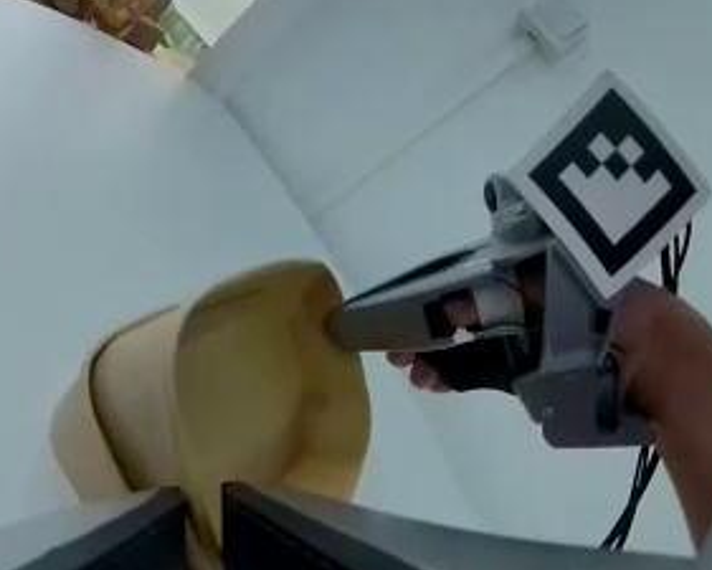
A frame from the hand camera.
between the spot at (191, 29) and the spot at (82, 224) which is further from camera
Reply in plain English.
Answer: Of the spot at (191, 29) and the spot at (82, 224), the one with the larger depth is the spot at (191, 29).
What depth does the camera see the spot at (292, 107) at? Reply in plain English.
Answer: The camera is separated from the spot at (292, 107) by 0.627 metres.
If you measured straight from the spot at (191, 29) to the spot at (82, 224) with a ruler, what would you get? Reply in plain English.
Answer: The estimated distance from the spot at (82, 224) to the spot at (191, 29) is 1.116 metres.
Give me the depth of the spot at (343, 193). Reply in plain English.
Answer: The estimated depth of the spot at (343, 193) from the camera is 0.638 metres.
